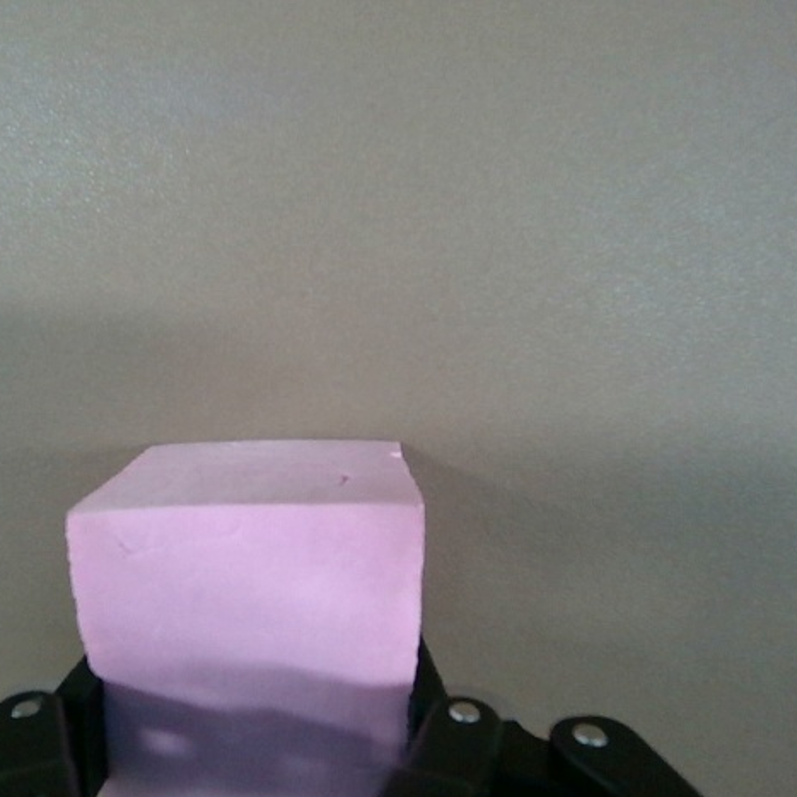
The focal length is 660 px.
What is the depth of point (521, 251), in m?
0.16
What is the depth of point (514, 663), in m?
0.17
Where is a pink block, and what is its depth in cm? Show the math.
Pixel: (246, 572)
Endpoints: (79, 623), (418, 623)
Span in pixels = 418 − 79 = 339 px
Physical span ≈ 5.9 cm
Distance = focal length × physical span / span in pixels = 660 × 5.9 / 339 = 11.5 cm
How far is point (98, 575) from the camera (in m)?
0.11
